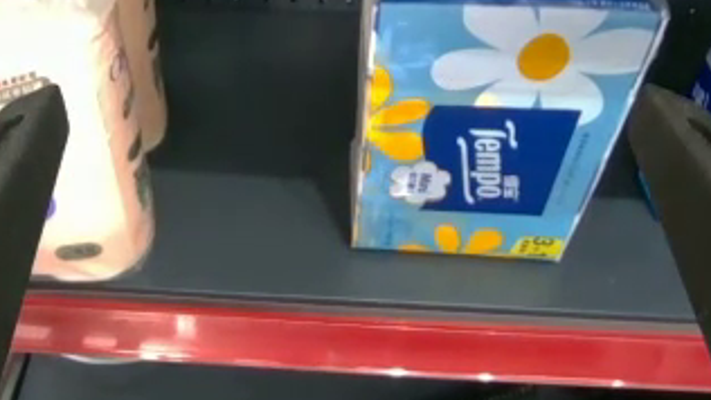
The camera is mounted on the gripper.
what is distance between the spot at pixel <354, 10> and the spot at pixel <30, 64>
I need it in centimeters.

34.3

distance camera the spot at pixel <579, 140>
I need it in centimeters.

39.8

depth of the spot at pixel <354, 10>
I need it in centimeters.

62.5

Does the gap between the lens and the spot at pixel <219, 165> exceed 100 cm? Answer yes or no.

No

Checking: how far is the spot at pixel <219, 165> from the spot at pixel <475, 77> (centimeters)?

22.1

Which one is deeper in the image, the spot at pixel <30, 64> or the spot at pixel <694, 10>?

spot at pixel <694, 10>

In this picture, how far from the camera is the spot at pixel <475, 77> (centimeters)?

36.3

